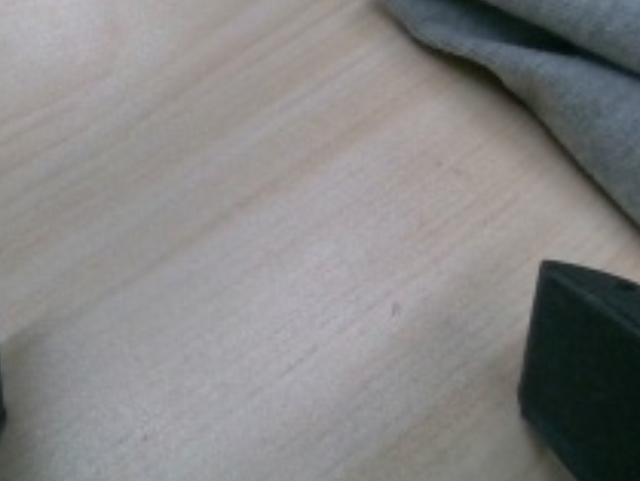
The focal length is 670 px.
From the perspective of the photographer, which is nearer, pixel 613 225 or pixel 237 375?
pixel 237 375

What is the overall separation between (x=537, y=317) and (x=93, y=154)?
81 mm

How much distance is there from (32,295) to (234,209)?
0.039 m

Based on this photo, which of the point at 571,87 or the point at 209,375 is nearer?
the point at 209,375

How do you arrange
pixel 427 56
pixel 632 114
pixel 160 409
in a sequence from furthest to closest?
pixel 427 56
pixel 632 114
pixel 160 409

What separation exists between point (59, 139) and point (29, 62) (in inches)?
0.85

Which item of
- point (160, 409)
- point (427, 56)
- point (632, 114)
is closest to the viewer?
point (160, 409)

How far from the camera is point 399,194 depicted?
0.128m

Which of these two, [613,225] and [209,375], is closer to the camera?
[209,375]

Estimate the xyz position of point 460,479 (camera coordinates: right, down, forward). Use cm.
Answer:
(2.0, 3.6, 10.3)

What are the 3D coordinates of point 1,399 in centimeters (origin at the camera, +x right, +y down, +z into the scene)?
(-4.8, 2.4, 9.4)

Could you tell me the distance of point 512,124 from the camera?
0.140 metres

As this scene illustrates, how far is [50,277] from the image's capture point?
0.353 ft

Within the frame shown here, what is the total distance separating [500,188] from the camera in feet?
0.432

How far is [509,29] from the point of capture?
0.447 feet

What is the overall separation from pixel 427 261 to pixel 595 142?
0.118ft

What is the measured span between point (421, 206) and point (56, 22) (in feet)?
0.280

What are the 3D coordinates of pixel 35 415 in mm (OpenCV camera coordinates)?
(-44, 27, 96)

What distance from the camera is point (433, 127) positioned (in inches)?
5.40

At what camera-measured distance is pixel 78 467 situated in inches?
3.68

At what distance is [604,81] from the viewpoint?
0.412 feet

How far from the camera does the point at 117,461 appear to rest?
3.74 inches
